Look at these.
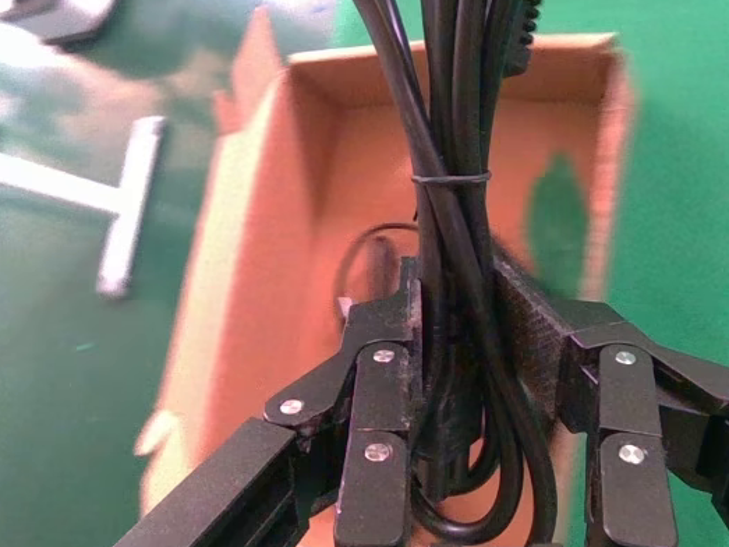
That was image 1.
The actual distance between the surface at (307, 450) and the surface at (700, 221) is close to 9.2 inches.
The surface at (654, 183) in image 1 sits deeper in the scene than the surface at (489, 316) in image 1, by 5.2 inches.
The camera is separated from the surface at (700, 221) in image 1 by 10.3 inches.
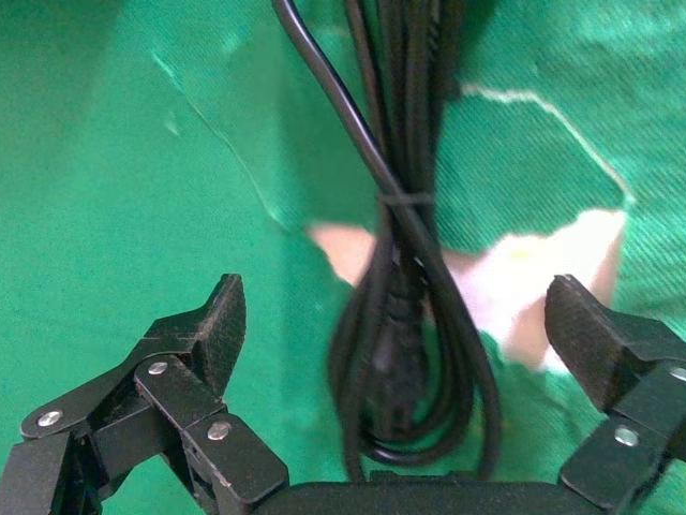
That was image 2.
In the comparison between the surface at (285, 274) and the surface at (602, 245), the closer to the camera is the surface at (602, 245).
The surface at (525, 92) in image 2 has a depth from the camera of 5.9 inches.
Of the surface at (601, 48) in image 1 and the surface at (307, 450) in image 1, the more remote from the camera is the surface at (601, 48) in image 1.
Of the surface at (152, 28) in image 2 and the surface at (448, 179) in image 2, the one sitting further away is the surface at (152, 28) in image 2.
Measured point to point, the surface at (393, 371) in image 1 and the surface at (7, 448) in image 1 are 21.1 inches apart.
